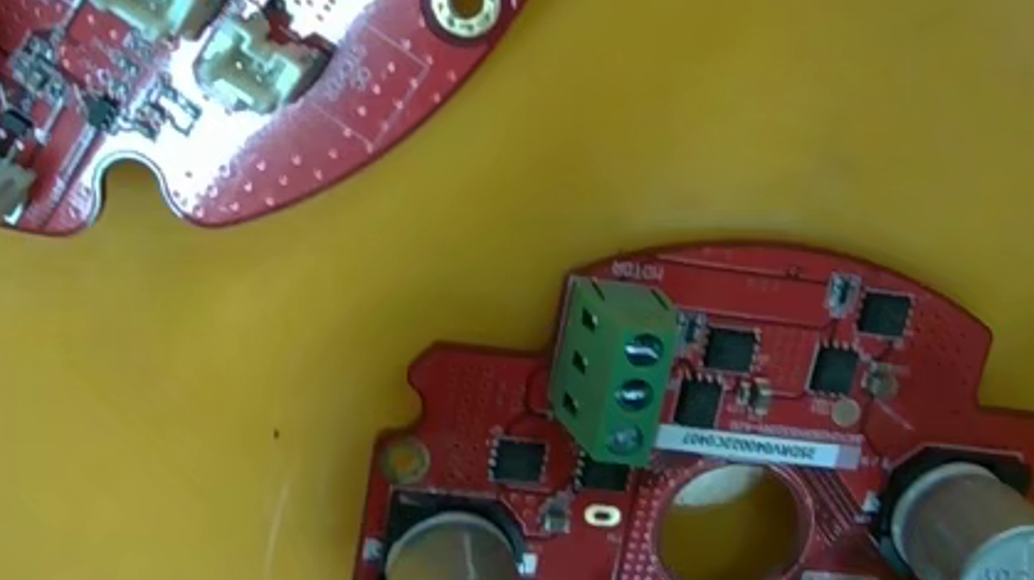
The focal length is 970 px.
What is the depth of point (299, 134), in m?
0.091
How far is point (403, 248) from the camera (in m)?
0.112
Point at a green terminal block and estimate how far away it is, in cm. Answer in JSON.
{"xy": [610, 368], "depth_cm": 10.0}
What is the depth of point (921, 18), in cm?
10.5
